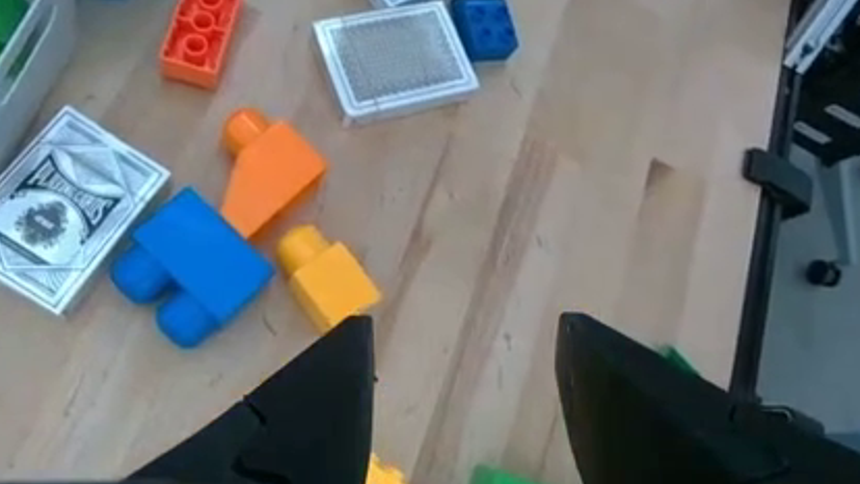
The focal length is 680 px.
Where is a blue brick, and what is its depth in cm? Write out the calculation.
Location: (482, 17)
Endpoints: (459, 35), (509, 18)
Span in pixels = √((509 - 459)² + (35 - 18)²) = 53 px
Real span ≈ 3.6 cm
Depth = focal length · real span / span in pixels = 680 · 3.6 / 53 = 46.2 cm
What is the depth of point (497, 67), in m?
0.458
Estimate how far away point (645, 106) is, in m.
0.484
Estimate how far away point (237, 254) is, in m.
0.340
